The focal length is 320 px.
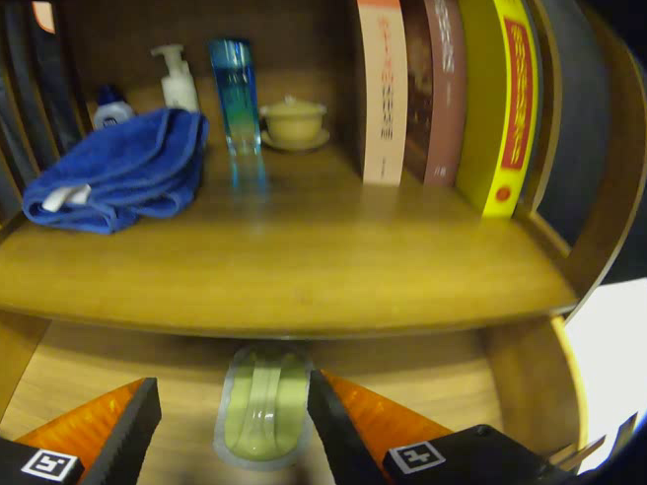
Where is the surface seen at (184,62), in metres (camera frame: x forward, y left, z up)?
(0.357, 0.170, 0.296)

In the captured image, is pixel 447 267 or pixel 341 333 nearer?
pixel 341 333

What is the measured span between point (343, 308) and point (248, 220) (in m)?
0.13

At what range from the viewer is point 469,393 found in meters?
0.27

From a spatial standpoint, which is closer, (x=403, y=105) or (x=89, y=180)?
(x=89, y=180)

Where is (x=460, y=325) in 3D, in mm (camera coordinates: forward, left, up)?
(193, -93, -59)

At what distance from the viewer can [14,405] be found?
0.581 feet

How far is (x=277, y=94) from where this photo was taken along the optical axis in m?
0.43

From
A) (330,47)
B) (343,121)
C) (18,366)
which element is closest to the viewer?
(18,366)

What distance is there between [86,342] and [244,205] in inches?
9.78

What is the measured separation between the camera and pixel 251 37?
1.202ft

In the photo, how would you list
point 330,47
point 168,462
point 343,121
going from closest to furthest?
point 168,462 → point 330,47 → point 343,121

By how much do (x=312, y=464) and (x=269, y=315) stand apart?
158mm

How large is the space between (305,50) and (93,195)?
365 mm

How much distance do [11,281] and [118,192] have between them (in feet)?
0.47

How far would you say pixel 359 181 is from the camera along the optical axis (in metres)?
0.35

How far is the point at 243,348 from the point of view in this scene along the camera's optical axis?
0.940 feet

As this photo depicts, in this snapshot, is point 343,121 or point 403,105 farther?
point 343,121

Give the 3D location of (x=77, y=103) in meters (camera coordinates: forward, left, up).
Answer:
(0.360, 0.369, 0.273)

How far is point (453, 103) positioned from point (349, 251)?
0.708ft

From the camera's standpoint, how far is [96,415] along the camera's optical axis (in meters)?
0.08

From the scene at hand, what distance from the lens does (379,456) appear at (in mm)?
76

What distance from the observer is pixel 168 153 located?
27.1cm
